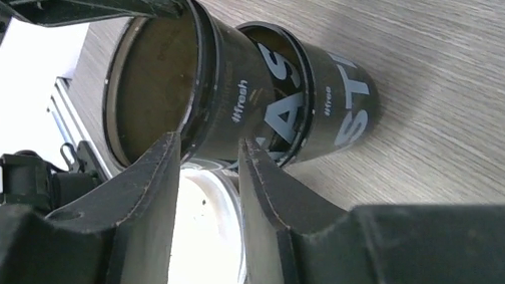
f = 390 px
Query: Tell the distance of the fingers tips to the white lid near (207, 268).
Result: ~12.1 centimetres
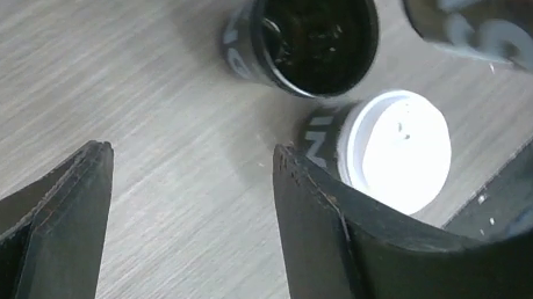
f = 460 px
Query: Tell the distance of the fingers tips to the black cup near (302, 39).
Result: ~23.5 centimetres
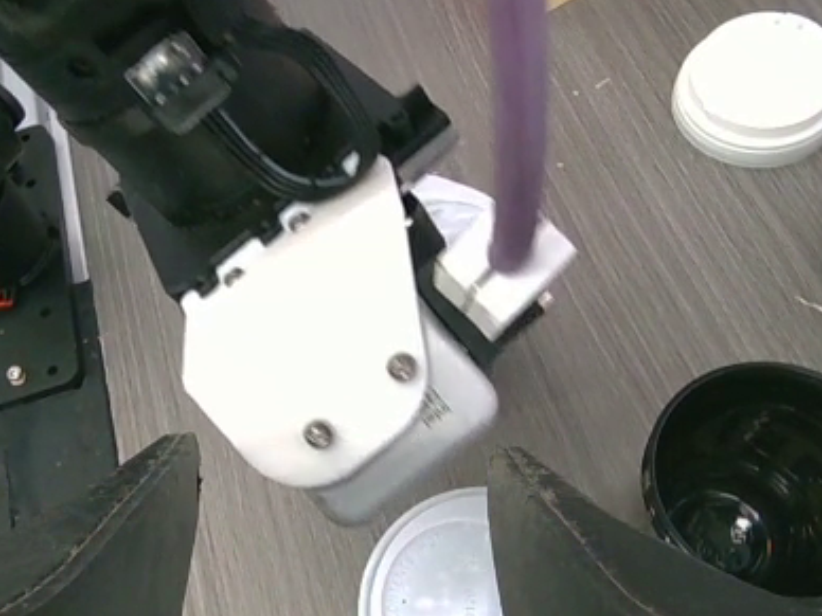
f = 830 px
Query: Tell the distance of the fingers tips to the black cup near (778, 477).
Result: ~26.7 centimetres
